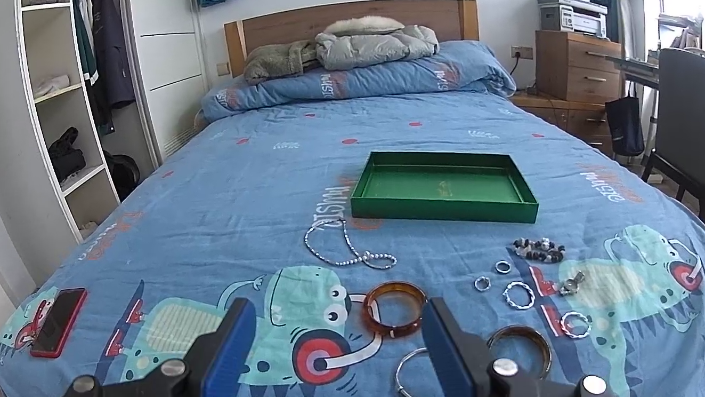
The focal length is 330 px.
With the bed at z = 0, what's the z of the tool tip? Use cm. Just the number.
19.0
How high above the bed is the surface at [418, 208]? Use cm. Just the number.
2.2
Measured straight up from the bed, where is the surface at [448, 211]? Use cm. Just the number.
1.7
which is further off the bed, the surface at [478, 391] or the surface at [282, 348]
surface at [478, 391]
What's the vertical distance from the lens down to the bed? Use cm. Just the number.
28.8
